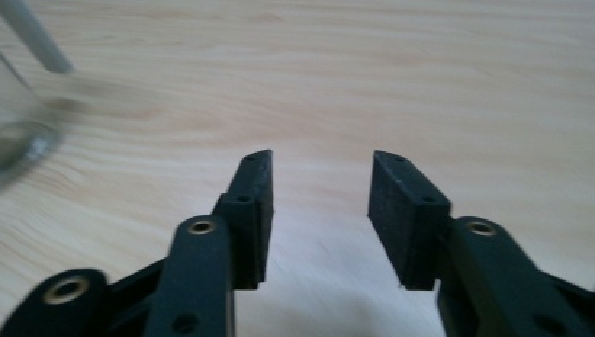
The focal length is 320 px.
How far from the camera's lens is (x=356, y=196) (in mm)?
179

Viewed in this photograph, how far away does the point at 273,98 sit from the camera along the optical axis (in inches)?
9.63

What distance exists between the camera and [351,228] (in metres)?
0.166

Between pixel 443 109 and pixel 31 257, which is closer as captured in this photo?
pixel 31 257

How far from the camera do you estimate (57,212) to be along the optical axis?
0.604ft

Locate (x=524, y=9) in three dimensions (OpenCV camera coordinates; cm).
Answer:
(23.4, -16.4, 32.1)

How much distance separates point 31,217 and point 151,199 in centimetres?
7.0

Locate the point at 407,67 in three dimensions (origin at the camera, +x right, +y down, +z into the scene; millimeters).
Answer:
(91, -84, 261)

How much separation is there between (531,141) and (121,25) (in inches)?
16.30

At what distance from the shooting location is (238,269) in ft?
0.259

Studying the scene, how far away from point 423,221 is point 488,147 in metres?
0.157

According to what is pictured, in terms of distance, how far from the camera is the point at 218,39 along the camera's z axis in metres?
0.316

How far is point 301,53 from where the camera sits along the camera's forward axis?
28.8 centimetres

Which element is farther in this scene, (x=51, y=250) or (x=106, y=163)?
(x=106, y=163)

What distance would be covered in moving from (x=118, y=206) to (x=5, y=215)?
0.220ft

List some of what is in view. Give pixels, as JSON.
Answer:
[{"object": "jar", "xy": [16, 134]}]

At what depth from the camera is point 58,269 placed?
16.1 cm

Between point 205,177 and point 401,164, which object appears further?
point 205,177
